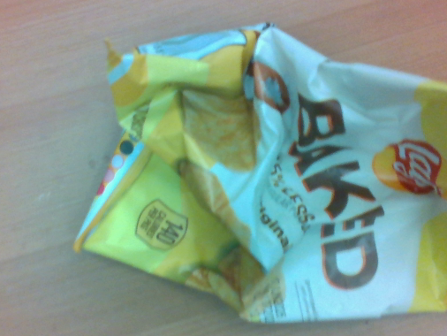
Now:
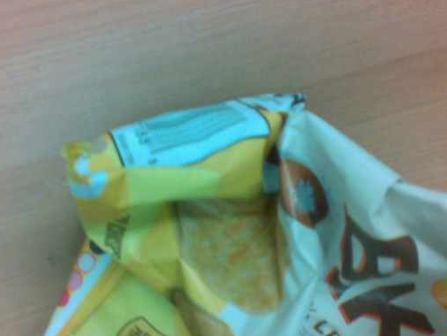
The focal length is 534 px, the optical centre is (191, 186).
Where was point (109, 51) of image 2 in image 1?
[136, 7]
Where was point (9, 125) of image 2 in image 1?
[62, 61]
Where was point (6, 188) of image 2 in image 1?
[60, 108]
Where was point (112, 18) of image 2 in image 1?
out of view
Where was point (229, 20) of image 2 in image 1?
out of view
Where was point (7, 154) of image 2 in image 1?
[61, 82]
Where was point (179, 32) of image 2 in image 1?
out of view
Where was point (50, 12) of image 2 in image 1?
out of view
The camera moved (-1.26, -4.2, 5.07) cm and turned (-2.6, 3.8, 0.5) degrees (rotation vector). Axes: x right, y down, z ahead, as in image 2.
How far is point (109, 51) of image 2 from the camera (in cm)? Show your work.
In image 1: (136, 7)
Lens distortion: small
Corrected for the turn = (136, 7) rotated by (2.6, -3.8, -0.5) degrees = (97, -22)
Disparity in y = -22 - 51 = -73 px
Pixels from centre = -22 - 186 = -208 px
Depth = (focal length · move down - pixels from centre · move ahead) / disparity = (534 · (-4.2) - (-208) · 5.07) / (-73) = (-2242.8 - (-1054.56)) / (-73) = -1188.24 / (-73) = 16.3 cm
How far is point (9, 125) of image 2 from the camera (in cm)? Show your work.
In image 1: (62, 61)
Lens distortion: small
Corrected for the turn = (62, 61) rotated by (2.6, -3.8, -0.5) degrees = (21, 34)
Disparity in y = 34 - 125 = -91 px
Pixels from centre = 34 - 186 = -152 px
Depth = (focal length · move down - pixels from centre · move ahead) / disparity = (534 · (-4.2) - (-152) · 5.07) / (-91) = (-2242.8 - (-770.64)) / (-91) = -1472.16 / (-91) = 16.2 cm
